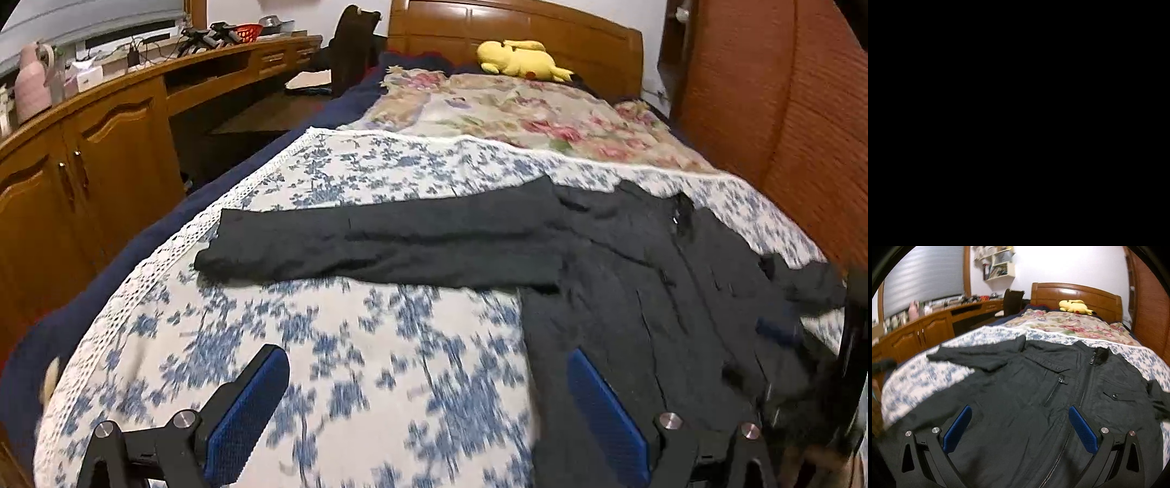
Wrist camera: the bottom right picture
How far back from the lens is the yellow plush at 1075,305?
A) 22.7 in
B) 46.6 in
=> B
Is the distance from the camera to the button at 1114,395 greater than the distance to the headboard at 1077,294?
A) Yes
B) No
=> B
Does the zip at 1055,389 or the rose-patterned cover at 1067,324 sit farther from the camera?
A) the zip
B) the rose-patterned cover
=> B
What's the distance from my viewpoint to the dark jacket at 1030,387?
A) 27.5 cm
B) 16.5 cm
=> A
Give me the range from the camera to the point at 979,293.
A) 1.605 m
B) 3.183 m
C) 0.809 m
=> A
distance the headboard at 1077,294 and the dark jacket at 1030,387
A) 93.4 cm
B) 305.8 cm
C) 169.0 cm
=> C
